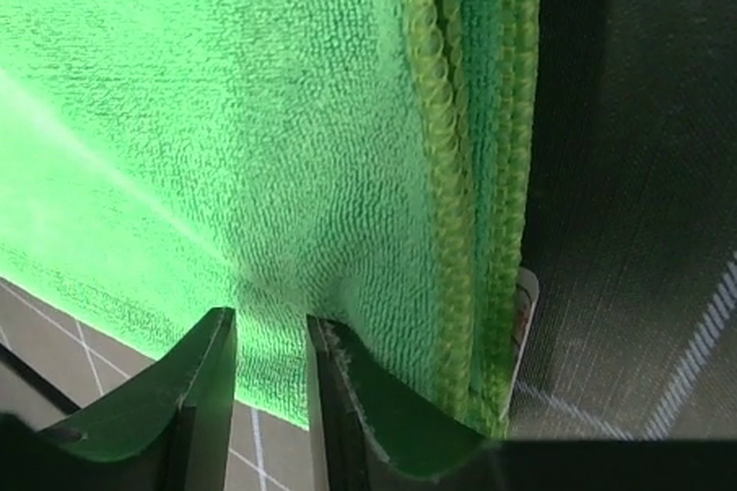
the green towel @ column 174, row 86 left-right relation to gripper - left
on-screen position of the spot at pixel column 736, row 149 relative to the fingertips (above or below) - above
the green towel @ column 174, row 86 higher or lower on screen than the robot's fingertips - higher
